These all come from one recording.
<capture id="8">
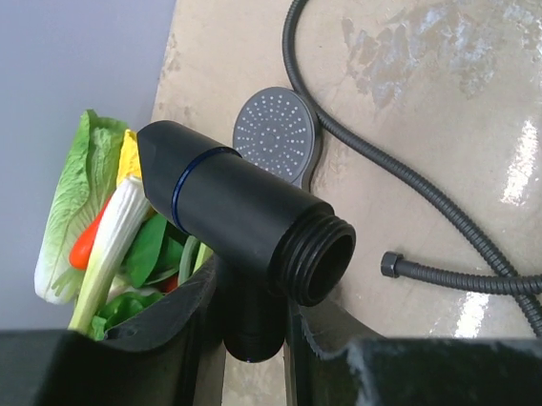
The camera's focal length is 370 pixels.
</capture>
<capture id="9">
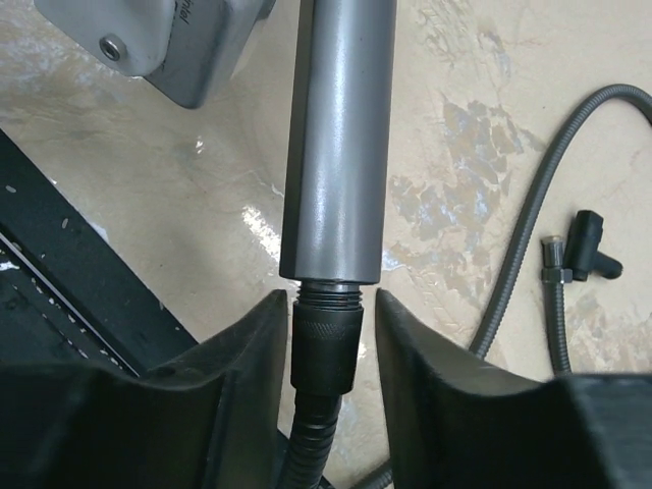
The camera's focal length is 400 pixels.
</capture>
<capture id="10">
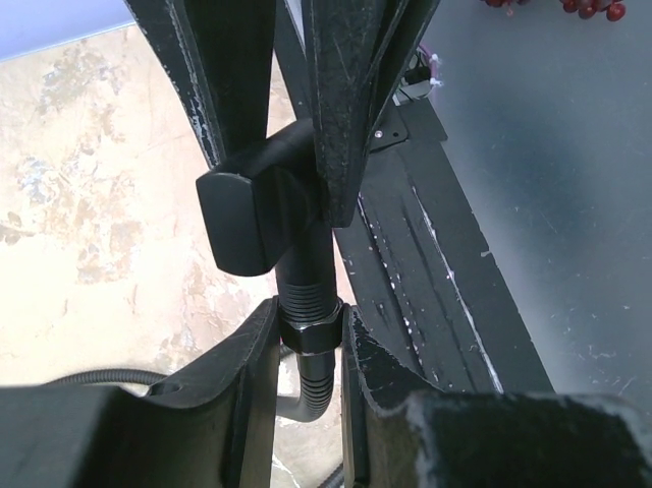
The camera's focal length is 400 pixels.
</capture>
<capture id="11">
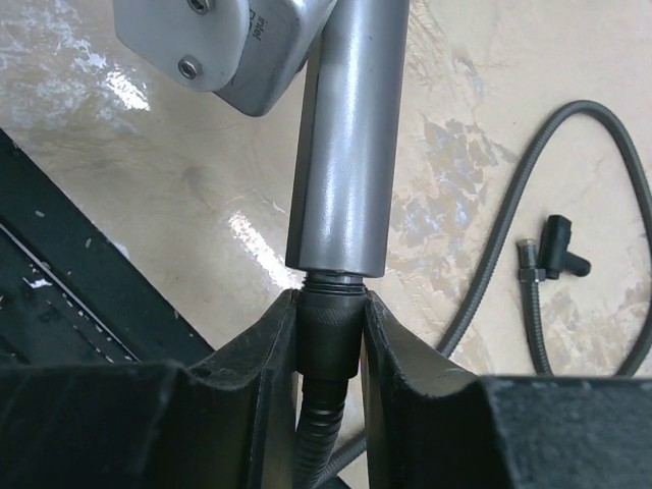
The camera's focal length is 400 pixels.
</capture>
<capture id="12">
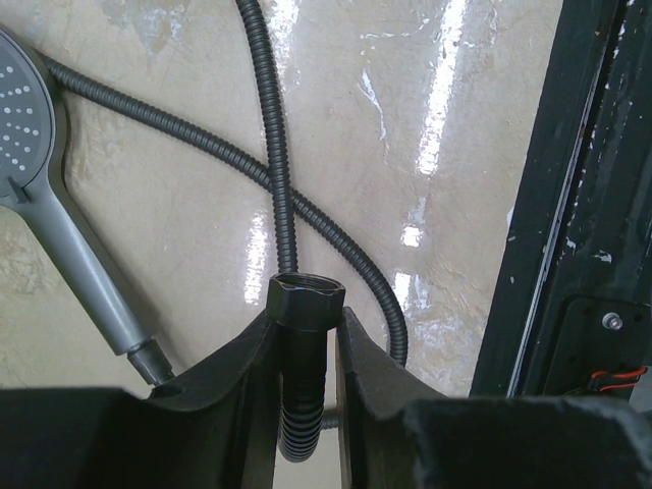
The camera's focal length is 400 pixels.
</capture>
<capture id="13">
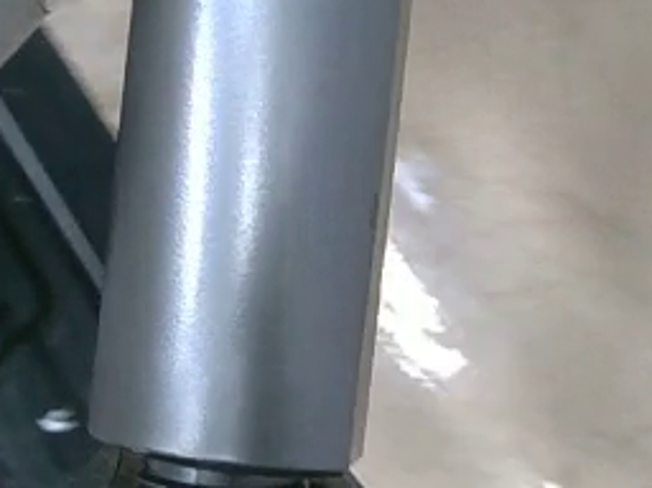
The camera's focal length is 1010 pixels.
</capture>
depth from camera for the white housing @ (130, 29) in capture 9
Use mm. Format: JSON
{"estimate_mm": 85}

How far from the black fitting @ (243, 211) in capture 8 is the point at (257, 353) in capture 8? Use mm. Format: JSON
{"estimate_mm": 47}

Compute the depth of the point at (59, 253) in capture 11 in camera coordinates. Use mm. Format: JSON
{"estimate_mm": 253}

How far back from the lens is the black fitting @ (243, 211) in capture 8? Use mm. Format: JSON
{"estimate_mm": 79}

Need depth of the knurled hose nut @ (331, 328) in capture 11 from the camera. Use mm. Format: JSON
{"estimate_mm": 125}

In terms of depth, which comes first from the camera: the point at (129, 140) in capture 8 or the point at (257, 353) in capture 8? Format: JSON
{"estimate": "point at (257, 353) in capture 8"}

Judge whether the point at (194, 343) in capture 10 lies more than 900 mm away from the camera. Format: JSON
{"estimate": false}

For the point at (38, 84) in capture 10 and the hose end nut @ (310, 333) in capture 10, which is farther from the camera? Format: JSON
{"estimate": "point at (38, 84) in capture 10"}

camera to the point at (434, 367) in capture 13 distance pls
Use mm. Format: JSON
{"estimate_mm": 291}

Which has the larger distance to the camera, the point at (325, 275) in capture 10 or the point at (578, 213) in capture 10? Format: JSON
{"estimate": "point at (578, 213) in capture 10"}

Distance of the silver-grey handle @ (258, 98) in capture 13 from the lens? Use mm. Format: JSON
{"estimate_mm": 108}

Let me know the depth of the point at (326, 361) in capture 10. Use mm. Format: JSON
{"estimate_mm": 145}

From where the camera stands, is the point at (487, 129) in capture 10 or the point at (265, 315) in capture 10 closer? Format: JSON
{"estimate": "point at (265, 315) in capture 10"}

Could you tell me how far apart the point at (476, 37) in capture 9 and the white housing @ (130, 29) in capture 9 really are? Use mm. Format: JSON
{"estimate_mm": 338}

